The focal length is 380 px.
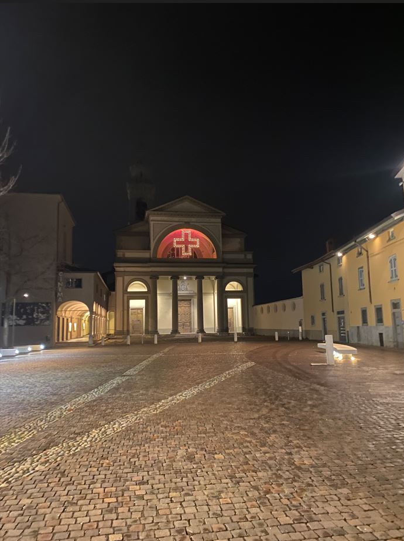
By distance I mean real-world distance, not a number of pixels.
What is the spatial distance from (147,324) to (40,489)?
127 feet

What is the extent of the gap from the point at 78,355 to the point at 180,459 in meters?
17.8

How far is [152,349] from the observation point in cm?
2453

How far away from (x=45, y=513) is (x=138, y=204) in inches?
2504

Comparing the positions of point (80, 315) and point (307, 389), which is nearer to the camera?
point (307, 389)

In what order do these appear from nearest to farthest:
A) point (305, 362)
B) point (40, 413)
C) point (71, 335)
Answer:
point (40, 413), point (305, 362), point (71, 335)

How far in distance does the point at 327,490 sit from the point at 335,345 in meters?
14.4

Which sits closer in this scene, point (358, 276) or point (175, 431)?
point (175, 431)

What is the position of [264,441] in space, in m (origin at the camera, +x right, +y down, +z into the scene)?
(0.90, 2.45, 5.38)

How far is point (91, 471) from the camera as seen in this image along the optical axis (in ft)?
14.6

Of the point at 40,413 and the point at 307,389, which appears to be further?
the point at 307,389

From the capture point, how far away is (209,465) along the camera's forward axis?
4.53 m

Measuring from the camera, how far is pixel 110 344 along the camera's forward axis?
1211 inches

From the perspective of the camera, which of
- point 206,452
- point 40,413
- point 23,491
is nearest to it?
point 23,491

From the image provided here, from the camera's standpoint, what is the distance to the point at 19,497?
12.4 ft

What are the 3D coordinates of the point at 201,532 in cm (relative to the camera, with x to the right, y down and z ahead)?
(0, 217, 311)

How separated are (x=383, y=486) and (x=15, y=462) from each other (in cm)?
435

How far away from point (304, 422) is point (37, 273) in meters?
28.7

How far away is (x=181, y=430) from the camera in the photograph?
6.05 m

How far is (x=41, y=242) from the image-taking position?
1231 inches

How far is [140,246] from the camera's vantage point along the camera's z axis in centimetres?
4451

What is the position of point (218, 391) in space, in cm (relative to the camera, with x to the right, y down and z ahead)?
(41, 295, 916)

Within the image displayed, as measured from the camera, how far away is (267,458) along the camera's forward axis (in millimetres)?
4734
